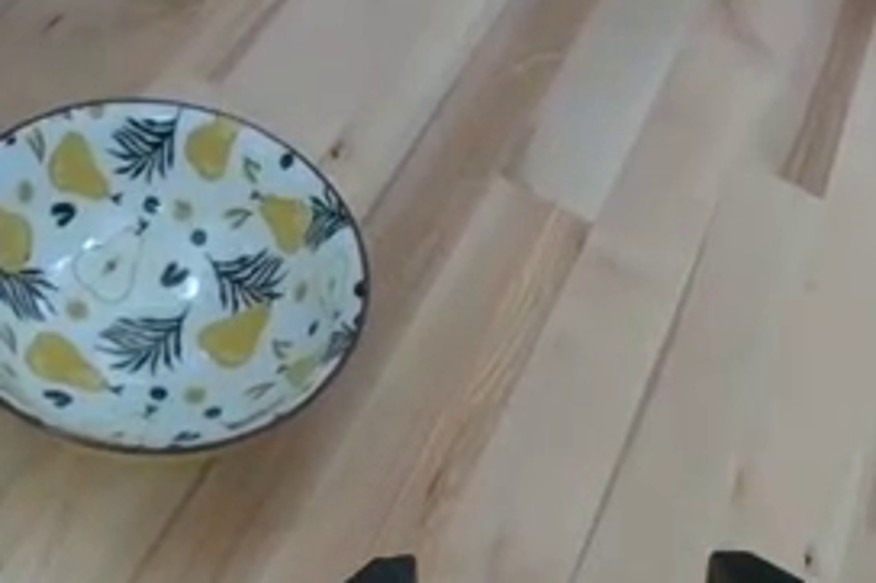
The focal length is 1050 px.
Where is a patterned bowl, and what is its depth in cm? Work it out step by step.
Location: (143, 249)
Opposite edges: (144, 101), (144, 452)
Size in the image = 452 - 101 = 351 px
Real size ≈ 10.8 cm
Distance from the camera = focal length · real size / size in the image = 1050 · 10.8 / 351 = 32.3 cm
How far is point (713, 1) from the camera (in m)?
0.524
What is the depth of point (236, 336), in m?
0.341
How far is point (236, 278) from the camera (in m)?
0.347
